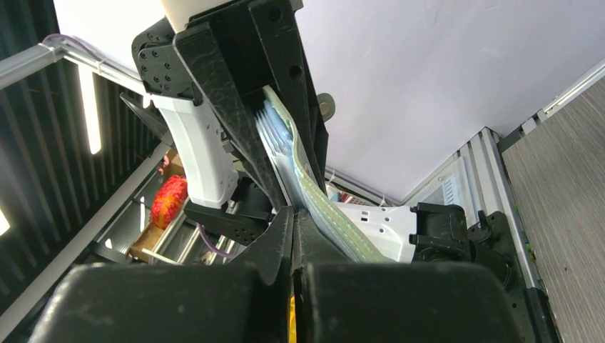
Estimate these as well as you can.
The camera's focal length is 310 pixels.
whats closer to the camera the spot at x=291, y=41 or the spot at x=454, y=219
I'd say the spot at x=291, y=41.

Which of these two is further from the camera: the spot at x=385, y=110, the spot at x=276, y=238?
The spot at x=385, y=110, it's more distant.

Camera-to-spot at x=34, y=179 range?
Somewhere near 101.7 inches.

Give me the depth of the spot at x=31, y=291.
About 122.5 inches from the camera.

